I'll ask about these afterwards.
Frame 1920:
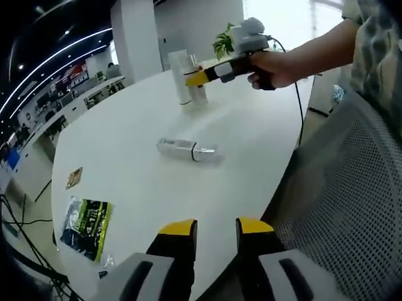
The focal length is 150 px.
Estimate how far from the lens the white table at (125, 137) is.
about 37.4 centimetres
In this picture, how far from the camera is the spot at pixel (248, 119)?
about 35.1 centimetres
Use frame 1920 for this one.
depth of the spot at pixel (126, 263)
about 4.8 centimetres
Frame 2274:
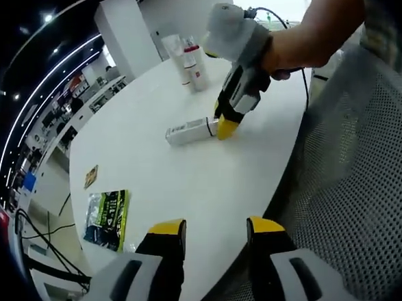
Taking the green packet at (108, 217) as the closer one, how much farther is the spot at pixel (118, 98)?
about 55.6 centimetres
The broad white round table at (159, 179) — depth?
about 23.1 centimetres
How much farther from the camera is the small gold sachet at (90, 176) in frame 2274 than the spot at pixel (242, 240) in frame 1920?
25.3 centimetres
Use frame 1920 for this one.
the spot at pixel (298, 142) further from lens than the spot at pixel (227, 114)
nope
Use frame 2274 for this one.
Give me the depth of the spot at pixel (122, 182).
about 26.0 centimetres
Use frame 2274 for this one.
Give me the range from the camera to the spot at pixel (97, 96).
about 188.5 centimetres
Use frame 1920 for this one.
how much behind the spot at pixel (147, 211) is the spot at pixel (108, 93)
about 321.8 centimetres
